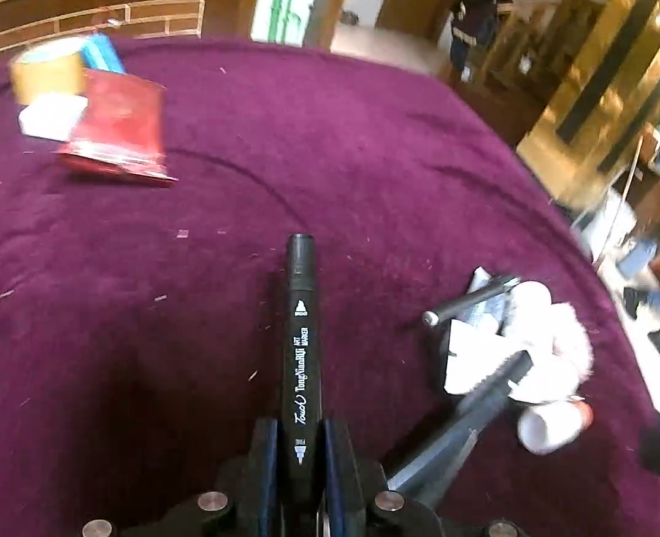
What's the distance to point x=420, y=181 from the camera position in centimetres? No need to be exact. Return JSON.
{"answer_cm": 34}

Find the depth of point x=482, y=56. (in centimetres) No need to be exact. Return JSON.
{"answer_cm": 263}

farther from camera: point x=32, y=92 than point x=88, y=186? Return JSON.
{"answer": true}

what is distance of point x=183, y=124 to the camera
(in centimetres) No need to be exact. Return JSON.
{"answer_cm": 30}

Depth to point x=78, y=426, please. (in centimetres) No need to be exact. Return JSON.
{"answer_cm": 13}

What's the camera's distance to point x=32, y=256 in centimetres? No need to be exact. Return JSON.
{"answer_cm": 18}

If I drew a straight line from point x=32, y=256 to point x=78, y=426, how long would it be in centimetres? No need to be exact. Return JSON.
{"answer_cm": 12}

